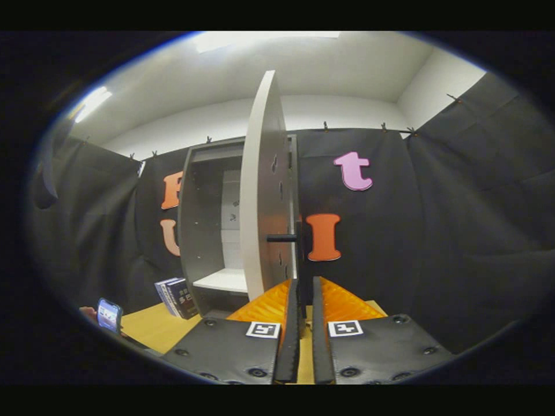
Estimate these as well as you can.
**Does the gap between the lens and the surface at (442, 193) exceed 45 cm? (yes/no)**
Yes

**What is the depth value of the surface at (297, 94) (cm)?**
Close to 185.7 cm.

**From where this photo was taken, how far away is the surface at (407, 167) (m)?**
0.960 m, roughly.

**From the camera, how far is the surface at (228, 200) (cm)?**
It's 83.1 cm away.

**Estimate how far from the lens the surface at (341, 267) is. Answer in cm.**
94.0 cm, roughly.

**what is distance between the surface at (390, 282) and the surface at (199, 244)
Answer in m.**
Around 1.010 m.

